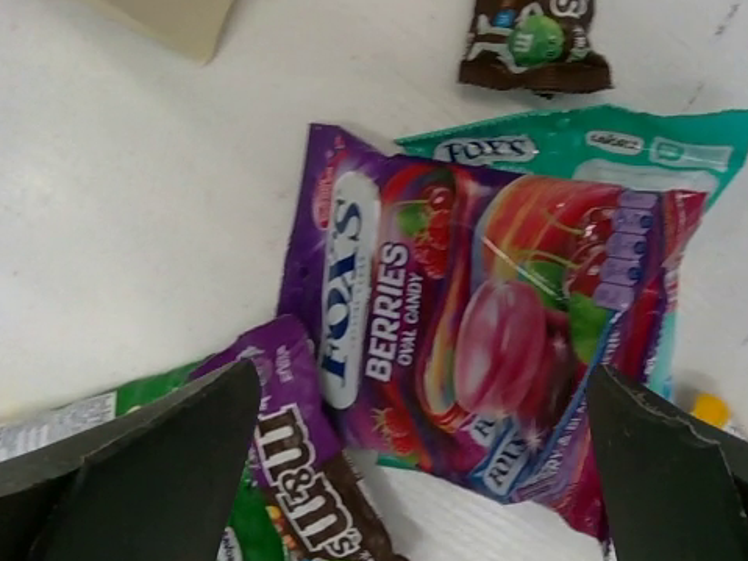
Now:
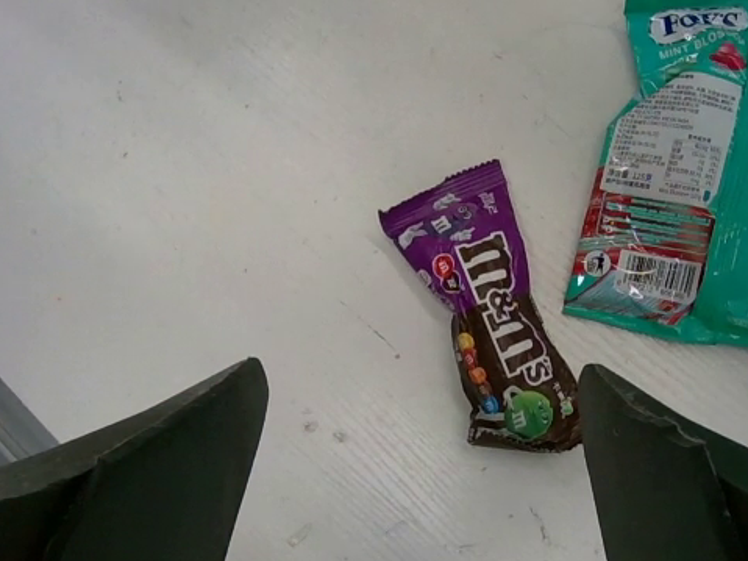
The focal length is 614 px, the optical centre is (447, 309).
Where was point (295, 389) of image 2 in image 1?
hidden
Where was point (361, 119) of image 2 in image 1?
[139, 268]
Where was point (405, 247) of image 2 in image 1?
hidden
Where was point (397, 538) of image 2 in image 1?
out of view
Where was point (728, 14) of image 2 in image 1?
[514, 141]
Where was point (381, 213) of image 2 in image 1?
hidden
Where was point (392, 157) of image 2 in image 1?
[179, 308]
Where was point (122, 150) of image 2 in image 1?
out of view
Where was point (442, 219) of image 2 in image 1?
hidden
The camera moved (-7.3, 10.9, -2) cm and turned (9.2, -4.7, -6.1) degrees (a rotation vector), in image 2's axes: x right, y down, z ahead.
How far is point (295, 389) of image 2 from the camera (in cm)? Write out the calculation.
Match in image 1: hidden, so can't triangulate
Estimated depth ≈ 30.0 cm
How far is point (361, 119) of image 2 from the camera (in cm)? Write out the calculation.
Match in image 1: (139, 268)
Lens distortion: small
Without the rotation = (139, 268) rotated by (-9.2, 4.7, 6.1) degrees = (201, 338)
Shift in y = 338 − 119 = 219 px
Pixels from centre = 338 − 309 = 29 px
Depth = (focal length × move down − pixels from centre × move ahead) / shift = (614 × 10.9 − 29 × (-2)) / 219 = (6692.6 − (-58)) / 219 = 6750.6 / 219 = 30.8 cm
